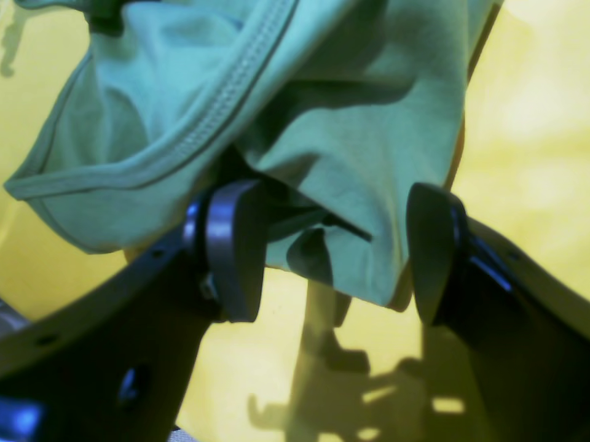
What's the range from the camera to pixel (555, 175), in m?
0.154
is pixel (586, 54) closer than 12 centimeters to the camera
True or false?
False
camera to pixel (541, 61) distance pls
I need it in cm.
16.1
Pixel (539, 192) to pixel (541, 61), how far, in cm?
6.9
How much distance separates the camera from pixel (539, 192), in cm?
15.6
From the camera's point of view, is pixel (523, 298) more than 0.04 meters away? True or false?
True
